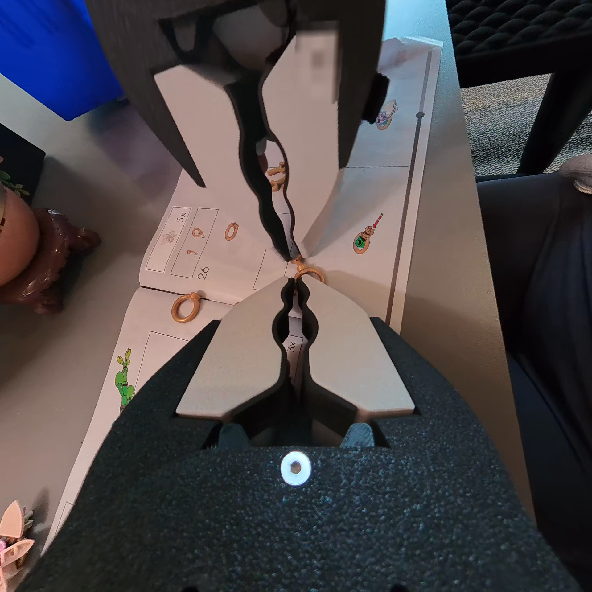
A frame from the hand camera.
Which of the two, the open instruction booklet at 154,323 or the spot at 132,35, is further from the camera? open instruction booklet at 154,323
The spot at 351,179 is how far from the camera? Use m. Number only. 0.155
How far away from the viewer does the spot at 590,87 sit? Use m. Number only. 0.250
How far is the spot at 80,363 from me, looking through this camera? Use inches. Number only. 7.0
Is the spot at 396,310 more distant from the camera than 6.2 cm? yes
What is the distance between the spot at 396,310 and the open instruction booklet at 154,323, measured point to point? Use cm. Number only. 15.3
